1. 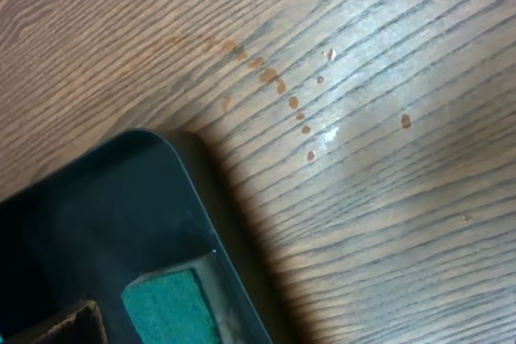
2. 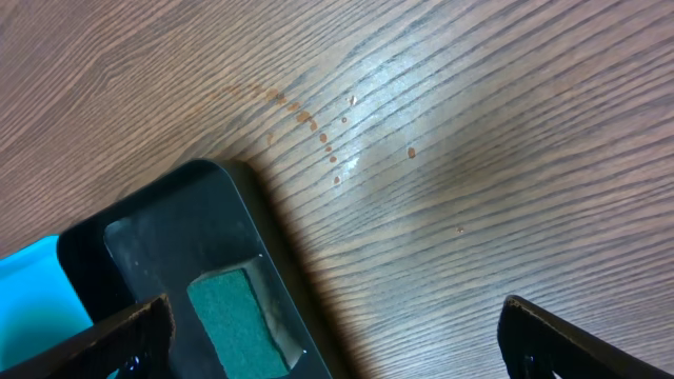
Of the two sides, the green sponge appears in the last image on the left.
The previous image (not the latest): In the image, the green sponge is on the left.
